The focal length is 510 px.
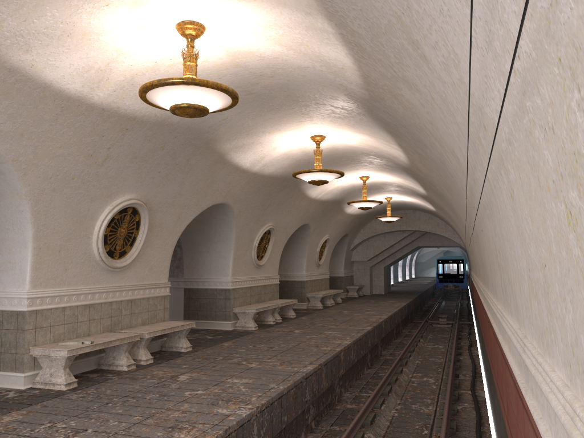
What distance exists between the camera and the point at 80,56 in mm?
5314

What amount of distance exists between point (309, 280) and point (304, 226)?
93.1 inches

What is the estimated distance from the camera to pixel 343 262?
2350 centimetres

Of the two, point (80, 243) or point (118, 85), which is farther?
point (80, 243)

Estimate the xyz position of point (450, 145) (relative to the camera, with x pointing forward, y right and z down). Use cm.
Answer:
(411, 129, -60)

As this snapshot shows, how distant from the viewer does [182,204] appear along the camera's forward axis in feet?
30.8

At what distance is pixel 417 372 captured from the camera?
12606 mm

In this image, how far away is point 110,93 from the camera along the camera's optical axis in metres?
6.10

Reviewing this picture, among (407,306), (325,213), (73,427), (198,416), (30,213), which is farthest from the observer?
(407,306)

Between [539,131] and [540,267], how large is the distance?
0.58m

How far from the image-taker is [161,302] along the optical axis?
30.6ft

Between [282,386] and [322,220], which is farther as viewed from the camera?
[322,220]

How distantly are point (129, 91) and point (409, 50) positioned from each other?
4.22 meters

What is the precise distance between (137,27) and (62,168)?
2.32 metres

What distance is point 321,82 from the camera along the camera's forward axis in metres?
6.49

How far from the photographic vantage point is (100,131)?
6.56 m

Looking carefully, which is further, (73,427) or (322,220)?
(322,220)

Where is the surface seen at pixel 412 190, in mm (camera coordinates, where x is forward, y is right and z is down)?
(15388, 3670, -876)

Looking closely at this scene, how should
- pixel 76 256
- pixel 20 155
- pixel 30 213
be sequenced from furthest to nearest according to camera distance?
pixel 76 256 > pixel 30 213 > pixel 20 155

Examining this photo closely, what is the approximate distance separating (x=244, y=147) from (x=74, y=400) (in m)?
5.20

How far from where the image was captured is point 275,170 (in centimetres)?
1129

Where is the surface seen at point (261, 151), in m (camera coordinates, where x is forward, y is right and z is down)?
(9.95, -0.60, -1.32)

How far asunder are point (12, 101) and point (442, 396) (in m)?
8.56
